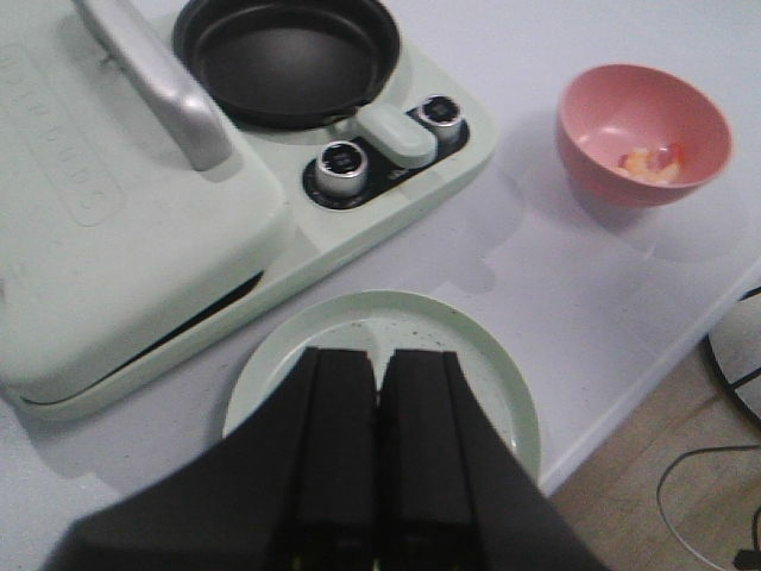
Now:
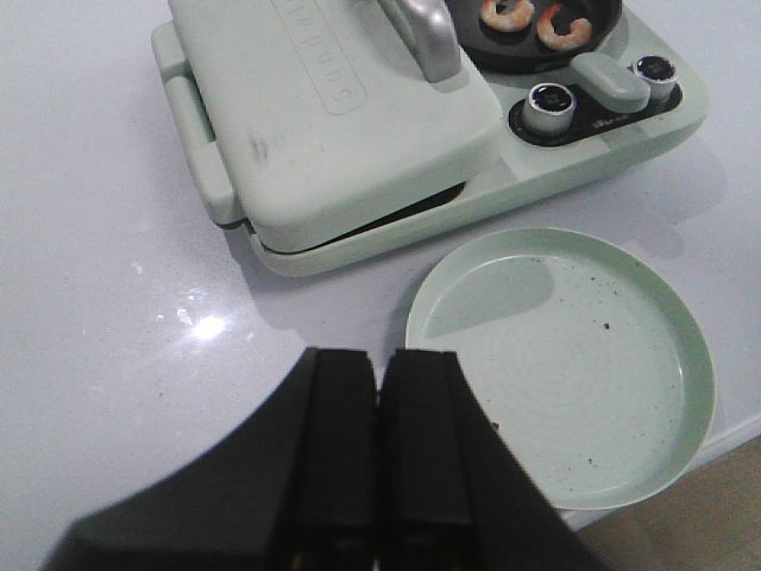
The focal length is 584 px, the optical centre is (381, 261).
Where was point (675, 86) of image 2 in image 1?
[463, 122]
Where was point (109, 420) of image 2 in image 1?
out of view
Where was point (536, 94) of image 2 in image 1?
[326, 156]
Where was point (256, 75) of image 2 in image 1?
out of view
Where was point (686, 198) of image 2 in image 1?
[490, 227]
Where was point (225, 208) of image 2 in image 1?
out of view
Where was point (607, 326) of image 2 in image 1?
hidden
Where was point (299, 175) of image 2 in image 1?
[50, 311]
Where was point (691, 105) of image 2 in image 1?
[480, 141]
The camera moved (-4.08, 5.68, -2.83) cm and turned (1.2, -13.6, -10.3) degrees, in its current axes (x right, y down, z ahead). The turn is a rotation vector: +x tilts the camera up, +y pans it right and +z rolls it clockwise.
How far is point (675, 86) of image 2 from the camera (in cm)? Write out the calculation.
In image 1: (463, 122)
Lens distortion: small
With the camera's turn undone = (463, 122) rotated by (-1.2, 13.6, 10.3) degrees = (635, 157)
Shift in y = 157 - 86 = 71 px
Pixels from centre = 157 - 261 = -104 px
Depth = (focal length × move down - pixels from centre × move ahead) / shift = (584 × 5.68 - (-104) × (-2.83)) / 71 = (3317.12 - 294.32) / 71 = 3022.8 / 71 = 42.6 cm
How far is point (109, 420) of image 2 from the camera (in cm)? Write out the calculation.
In image 1: out of view, so can't triangulate
Depth ≈ 35.7 cm
